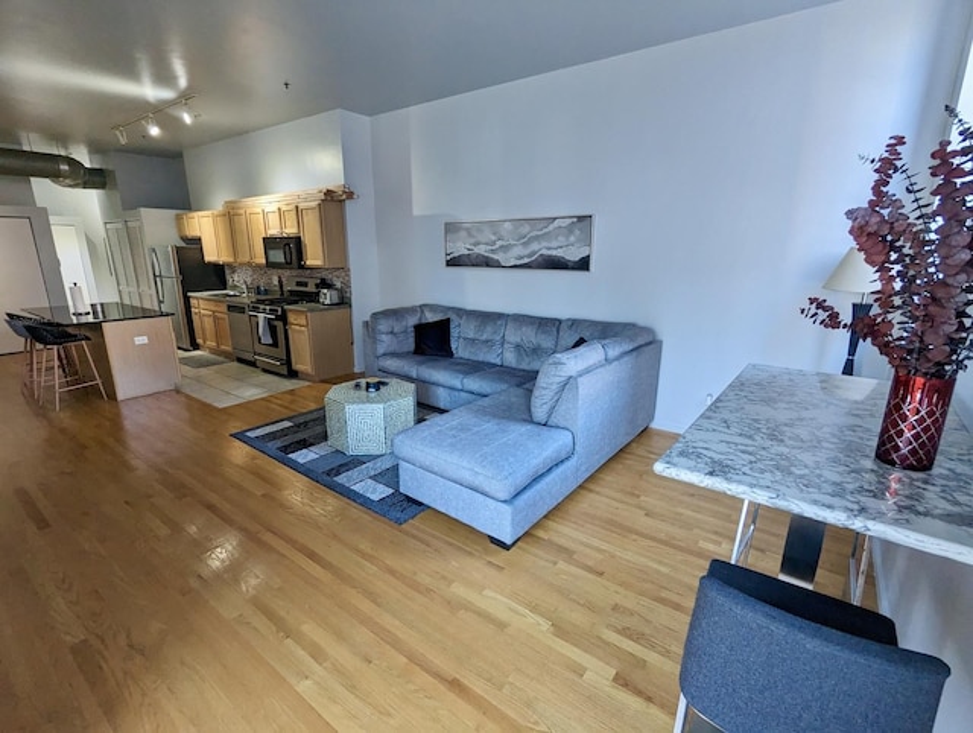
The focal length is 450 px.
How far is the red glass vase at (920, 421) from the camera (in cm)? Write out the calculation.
Opposite edges: (924, 376), (902, 470)
Physical size ~ 22.5 cm
Apparent size = sqrt((924 - 902)**2 + (470 - 376)**2) = 97 px
Depth = focal length * physical size / apparent size = 450 * 22.5 / 97 = 104.4 cm
